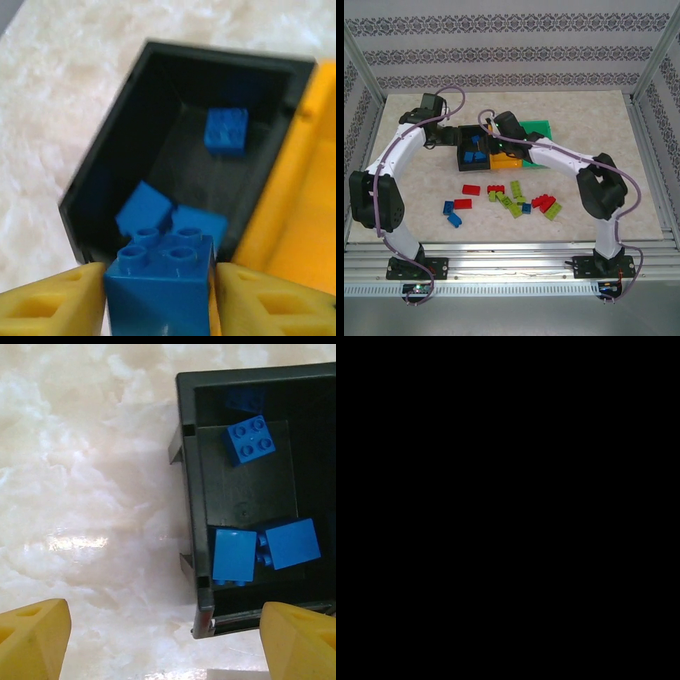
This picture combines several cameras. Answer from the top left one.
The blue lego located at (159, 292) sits 9 mm from the gripper's fingertips.
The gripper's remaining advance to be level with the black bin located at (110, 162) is 122 mm.
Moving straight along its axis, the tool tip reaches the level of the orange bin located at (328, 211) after 92 mm.
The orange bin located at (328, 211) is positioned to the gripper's right.
